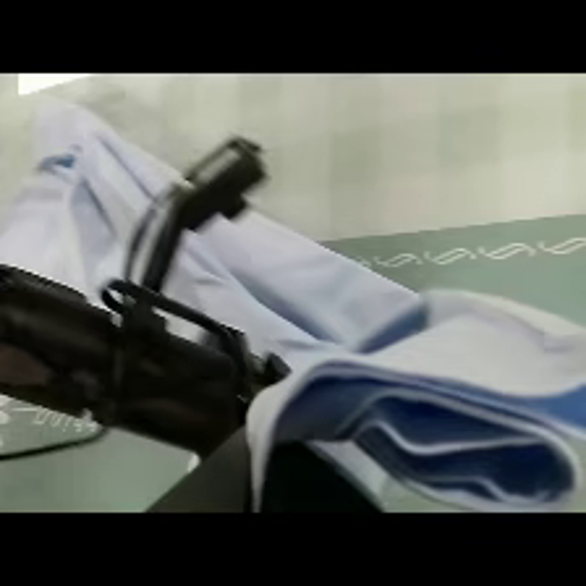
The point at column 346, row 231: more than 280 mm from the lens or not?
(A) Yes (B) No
A

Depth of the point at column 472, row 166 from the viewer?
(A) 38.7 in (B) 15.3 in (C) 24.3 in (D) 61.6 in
B

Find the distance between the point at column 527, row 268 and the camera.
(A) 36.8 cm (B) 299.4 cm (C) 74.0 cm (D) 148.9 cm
A

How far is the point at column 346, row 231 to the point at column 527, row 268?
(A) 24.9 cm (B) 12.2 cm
B

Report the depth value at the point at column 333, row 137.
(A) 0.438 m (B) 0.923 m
A

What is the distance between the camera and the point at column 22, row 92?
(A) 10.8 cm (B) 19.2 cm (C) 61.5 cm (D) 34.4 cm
C

